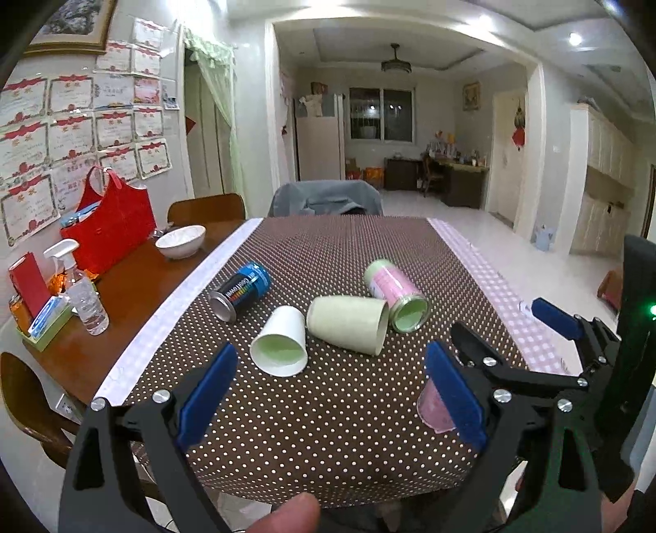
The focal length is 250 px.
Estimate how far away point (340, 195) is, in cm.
111.7
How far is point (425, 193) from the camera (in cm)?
430.1
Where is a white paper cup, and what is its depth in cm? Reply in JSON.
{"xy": [279, 352], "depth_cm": 32.5}
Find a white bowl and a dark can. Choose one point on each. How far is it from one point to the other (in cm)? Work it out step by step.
White bowl: pixel (178, 238), depth ≈ 71.4 cm
Dark can: pixel (251, 280), depth ≈ 43.5 cm
Difference in the image plane ≈ 37.7 cm
Depth difference = 71.4 − 43.5 = 27.9 cm
Total distance = √(difference in the image plane² + depth difference²) = √(37.7² + 27.9²) = 46.9 cm
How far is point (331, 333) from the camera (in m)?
0.338
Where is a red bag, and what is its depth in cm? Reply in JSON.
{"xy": [121, 222], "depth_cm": 69.2}
